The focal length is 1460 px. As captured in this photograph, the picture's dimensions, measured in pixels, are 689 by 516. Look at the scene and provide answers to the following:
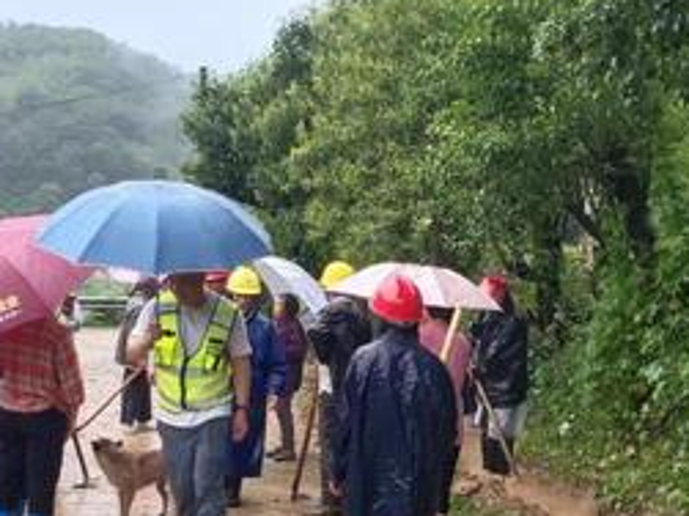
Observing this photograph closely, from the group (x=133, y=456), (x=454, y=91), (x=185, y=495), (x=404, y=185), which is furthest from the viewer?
(x=404, y=185)

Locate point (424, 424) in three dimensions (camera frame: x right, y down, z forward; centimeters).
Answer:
(35, 72, 634)

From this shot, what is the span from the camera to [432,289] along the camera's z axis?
8449 millimetres

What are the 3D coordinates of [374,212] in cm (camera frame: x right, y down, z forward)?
(38, -57, 1859)

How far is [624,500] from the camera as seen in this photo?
975cm

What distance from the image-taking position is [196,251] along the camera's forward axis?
22.6 ft

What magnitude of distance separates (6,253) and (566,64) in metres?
3.54

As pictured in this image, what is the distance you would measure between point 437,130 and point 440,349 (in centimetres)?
500

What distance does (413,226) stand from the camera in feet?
59.4

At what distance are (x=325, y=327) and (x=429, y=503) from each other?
4.21 m

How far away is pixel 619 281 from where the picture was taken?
11.3 meters

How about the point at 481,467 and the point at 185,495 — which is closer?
the point at 185,495

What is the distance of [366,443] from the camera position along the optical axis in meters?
6.38

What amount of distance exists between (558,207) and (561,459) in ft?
9.95

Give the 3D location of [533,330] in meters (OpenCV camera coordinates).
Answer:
(2.13, 0.82, 16.49)

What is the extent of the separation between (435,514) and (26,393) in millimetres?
2405

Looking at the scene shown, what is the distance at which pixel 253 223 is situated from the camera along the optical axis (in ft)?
24.3

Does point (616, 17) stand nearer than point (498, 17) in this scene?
Yes

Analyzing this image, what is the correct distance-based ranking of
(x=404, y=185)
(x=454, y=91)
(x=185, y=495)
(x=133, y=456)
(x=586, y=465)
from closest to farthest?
(x=185, y=495), (x=133, y=456), (x=586, y=465), (x=454, y=91), (x=404, y=185)

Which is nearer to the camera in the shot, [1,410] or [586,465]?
[1,410]

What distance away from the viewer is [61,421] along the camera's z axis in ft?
25.3

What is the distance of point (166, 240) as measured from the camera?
691cm

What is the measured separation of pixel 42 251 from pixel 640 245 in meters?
5.97
